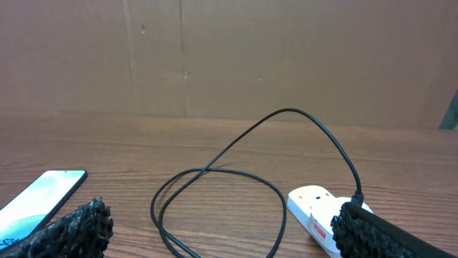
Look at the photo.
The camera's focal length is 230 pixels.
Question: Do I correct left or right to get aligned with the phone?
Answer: Looks like left.

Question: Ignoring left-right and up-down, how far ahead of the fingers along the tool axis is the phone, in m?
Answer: 0.170m more.

